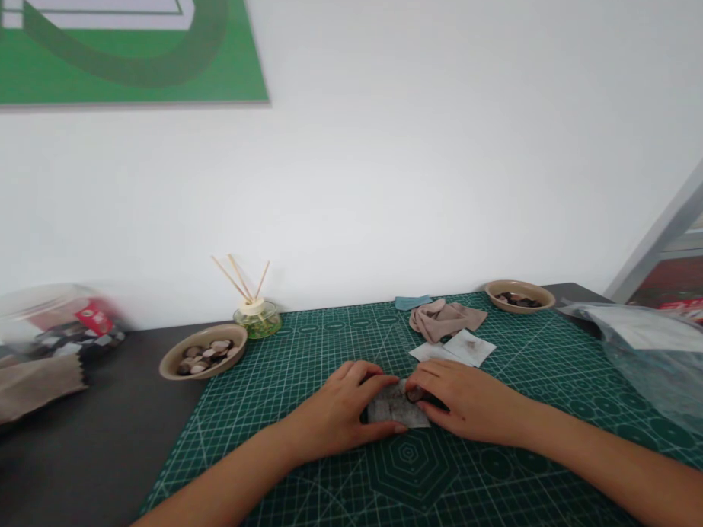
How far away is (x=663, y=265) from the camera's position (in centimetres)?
81.5

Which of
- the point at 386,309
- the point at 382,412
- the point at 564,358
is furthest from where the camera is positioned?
the point at 386,309

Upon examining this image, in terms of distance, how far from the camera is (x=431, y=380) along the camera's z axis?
0.260m

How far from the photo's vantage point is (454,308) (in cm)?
41.4

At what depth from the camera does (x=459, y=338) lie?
373 mm

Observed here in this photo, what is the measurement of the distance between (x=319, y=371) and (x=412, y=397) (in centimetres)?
13.5

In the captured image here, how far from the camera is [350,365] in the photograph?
1.013 feet

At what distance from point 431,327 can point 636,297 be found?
891 mm

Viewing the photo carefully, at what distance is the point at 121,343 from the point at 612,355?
792 mm

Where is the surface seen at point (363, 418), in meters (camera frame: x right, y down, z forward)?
(0.015, 0.243, 0.277)

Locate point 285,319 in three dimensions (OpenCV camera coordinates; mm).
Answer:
(-127, 145, 472)

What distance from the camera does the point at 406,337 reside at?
1.292ft

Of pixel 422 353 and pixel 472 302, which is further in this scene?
pixel 472 302

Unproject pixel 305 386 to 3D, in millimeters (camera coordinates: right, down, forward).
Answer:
(-61, 222, 325)

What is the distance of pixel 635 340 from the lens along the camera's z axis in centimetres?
30.0

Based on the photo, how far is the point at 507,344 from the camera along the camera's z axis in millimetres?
360

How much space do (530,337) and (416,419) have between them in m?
0.252

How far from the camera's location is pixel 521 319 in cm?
41.1

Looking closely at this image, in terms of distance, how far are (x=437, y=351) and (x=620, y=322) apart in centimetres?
28.6

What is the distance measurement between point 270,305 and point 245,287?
0.195 ft

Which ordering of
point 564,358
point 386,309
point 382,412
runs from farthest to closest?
1. point 386,309
2. point 564,358
3. point 382,412

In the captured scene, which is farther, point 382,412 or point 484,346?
point 484,346
